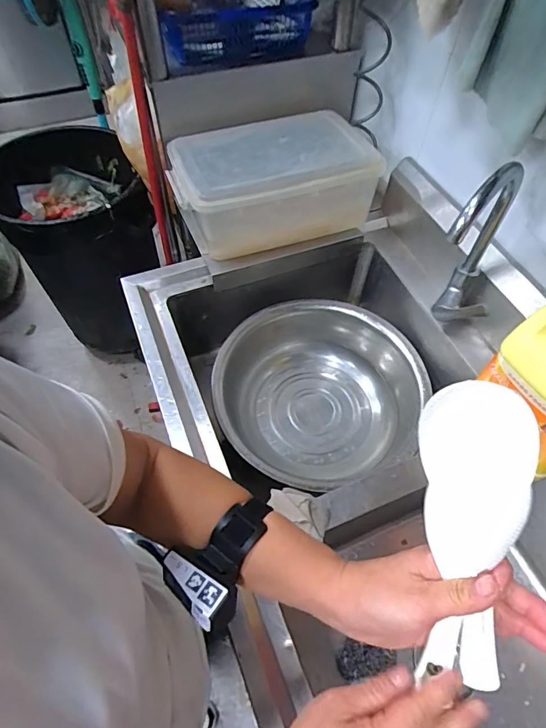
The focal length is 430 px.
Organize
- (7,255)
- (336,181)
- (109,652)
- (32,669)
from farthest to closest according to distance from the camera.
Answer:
(7,255), (336,181), (109,652), (32,669)

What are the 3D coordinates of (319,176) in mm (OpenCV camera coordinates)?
(97, -390, 899)

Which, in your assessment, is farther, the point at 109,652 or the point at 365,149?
the point at 365,149

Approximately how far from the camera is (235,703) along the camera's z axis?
1.180 metres

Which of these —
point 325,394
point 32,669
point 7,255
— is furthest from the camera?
point 7,255

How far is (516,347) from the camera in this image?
25.03 inches

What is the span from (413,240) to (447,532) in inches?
33.15

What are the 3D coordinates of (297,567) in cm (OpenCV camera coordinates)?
(2.0, 16.1, 34.4)

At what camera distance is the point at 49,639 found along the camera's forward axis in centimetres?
22.2

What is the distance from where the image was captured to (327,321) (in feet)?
3.571

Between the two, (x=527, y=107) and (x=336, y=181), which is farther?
(x=336, y=181)

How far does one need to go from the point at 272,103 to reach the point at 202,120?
6.82 inches

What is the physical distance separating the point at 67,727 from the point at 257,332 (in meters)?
0.915

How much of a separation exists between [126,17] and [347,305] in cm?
74.0

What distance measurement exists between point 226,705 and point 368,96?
1638 millimetres

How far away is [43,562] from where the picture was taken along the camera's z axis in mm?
230

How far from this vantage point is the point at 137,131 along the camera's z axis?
1.066 metres

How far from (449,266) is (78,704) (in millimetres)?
905

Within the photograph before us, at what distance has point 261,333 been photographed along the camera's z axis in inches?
43.25

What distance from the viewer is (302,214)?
95.0 centimetres

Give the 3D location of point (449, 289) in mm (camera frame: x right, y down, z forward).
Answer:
(354, -151, 872)

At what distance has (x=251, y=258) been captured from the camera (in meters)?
1.001
